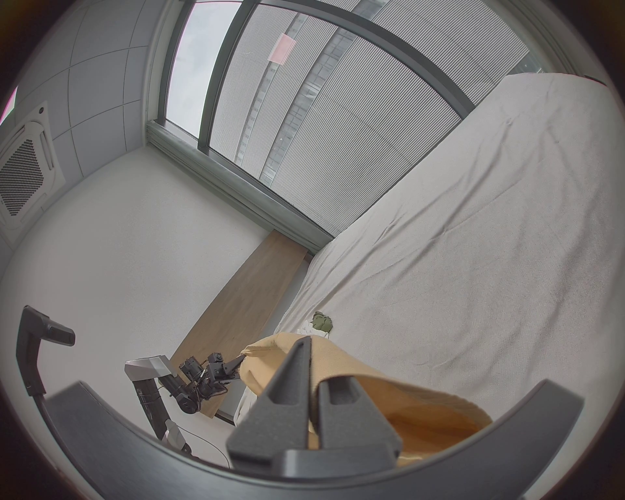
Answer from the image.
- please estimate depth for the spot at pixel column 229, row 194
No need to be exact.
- 1.4m
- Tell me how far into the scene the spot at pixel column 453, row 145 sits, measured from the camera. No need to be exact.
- 0.5m
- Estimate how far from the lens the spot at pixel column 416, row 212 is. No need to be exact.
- 0.5m
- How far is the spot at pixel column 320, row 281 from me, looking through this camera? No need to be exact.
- 1.0m
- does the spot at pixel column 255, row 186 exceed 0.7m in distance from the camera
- Yes
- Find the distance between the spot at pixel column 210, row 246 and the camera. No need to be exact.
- 1.3m
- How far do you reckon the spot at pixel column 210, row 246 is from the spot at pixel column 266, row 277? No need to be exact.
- 0.5m
